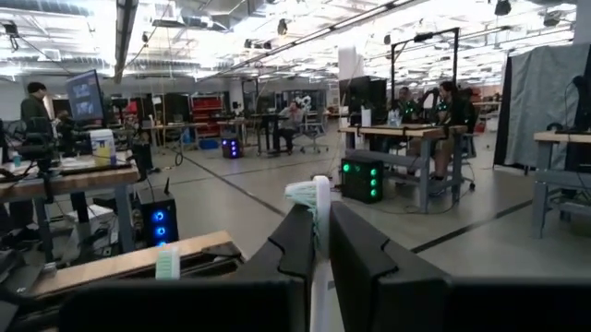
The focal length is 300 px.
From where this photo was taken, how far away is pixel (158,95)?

5.78 m

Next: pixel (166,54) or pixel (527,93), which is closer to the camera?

pixel (527,93)

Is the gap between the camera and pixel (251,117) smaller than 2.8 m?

no

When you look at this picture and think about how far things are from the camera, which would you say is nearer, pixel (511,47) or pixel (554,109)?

pixel (554,109)

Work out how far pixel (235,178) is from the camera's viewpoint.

4.56 m

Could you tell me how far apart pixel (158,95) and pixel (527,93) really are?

6.16 m

